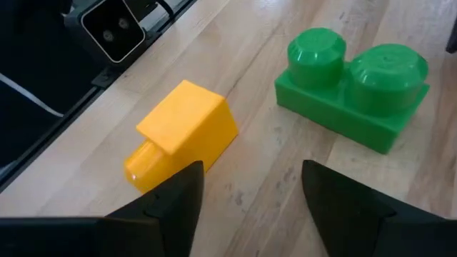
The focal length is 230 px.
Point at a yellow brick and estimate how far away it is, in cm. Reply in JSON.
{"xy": [188, 128], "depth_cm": 10.6}
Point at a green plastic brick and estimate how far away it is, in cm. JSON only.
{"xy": [360, 96], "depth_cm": 9.6}
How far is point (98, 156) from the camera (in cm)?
15.4
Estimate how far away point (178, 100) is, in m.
0.12
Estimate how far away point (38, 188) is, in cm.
15.2
